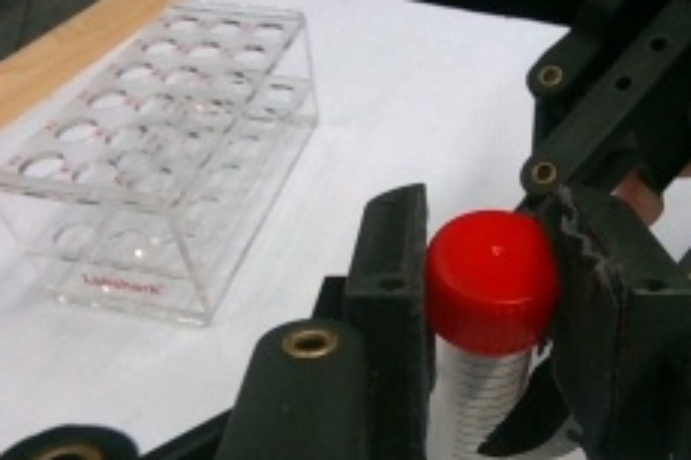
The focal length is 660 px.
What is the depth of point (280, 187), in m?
0.36
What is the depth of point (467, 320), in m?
0.10
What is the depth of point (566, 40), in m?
0.14
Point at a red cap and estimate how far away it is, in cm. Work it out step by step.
Position in the image: (488, 263)
Edges: (492, 211), (492, 353)
Span in pixels = 353 - 211 = 142 px
True span ≈ 2.3 cm
Distance = focal length · true span / span in pixels = 660 · 2.3 / 142 = 10.7 cm
